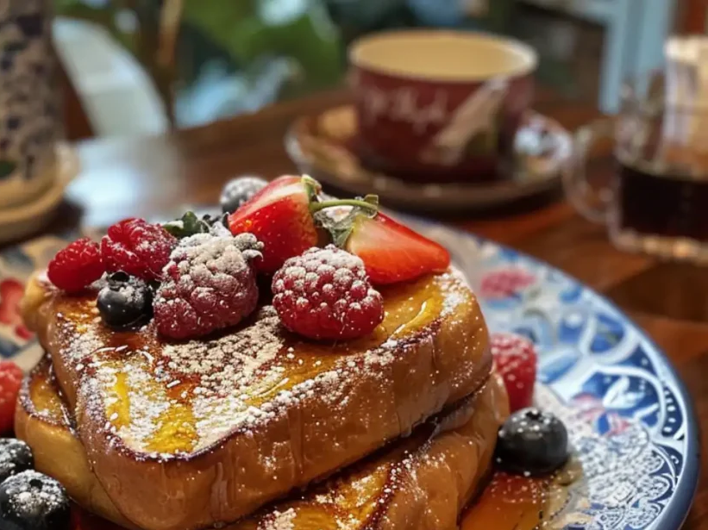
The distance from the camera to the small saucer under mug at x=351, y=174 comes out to 25in.
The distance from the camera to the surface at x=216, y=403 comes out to 15in.
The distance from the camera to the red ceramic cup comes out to 24in.
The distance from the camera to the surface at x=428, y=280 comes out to 17in.
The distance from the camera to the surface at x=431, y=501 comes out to 15in.
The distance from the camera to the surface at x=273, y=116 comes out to 29in.
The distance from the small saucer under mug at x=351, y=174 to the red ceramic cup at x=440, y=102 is 2in.
